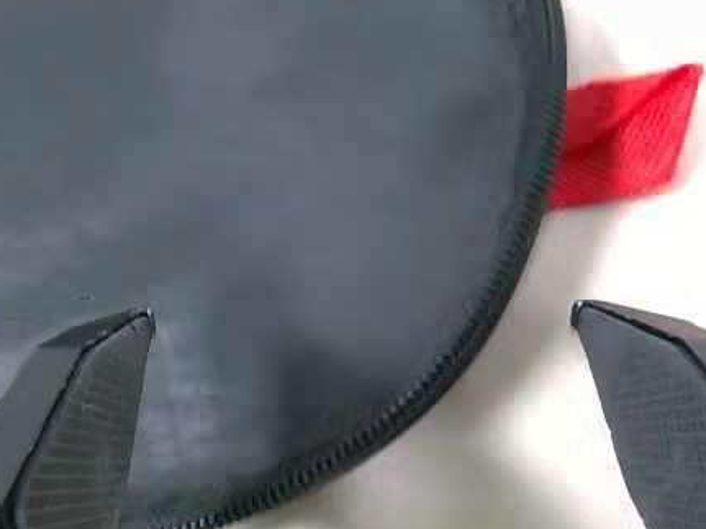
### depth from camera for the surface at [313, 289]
12.0 centimetres

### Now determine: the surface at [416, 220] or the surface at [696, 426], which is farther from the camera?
the surface at [416, 220]

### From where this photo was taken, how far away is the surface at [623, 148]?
12.9 centimetres

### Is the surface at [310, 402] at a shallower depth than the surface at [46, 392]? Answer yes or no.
no

